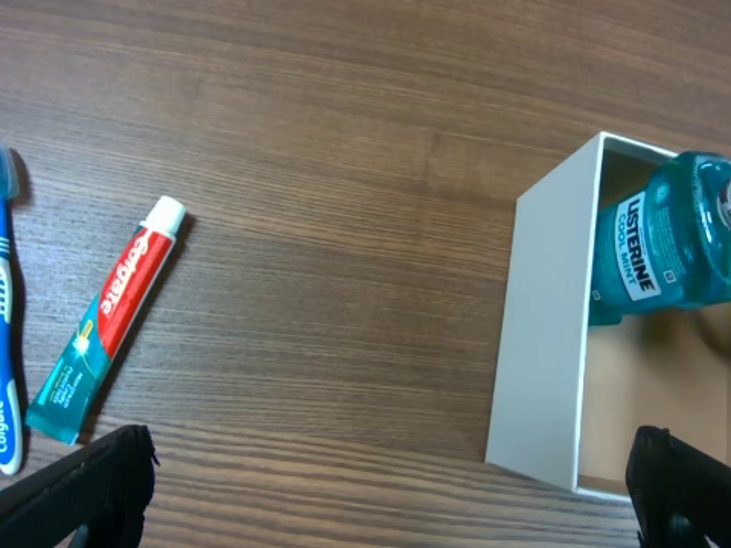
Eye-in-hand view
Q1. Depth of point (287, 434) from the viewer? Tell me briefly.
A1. Maybe 29.6 cm.

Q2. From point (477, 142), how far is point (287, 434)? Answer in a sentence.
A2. They're about 24.2 cm apart.

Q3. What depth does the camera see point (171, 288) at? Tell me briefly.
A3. Looks like 30.6 cm.

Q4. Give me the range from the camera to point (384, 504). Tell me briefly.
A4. Depth: 29.5 cm.

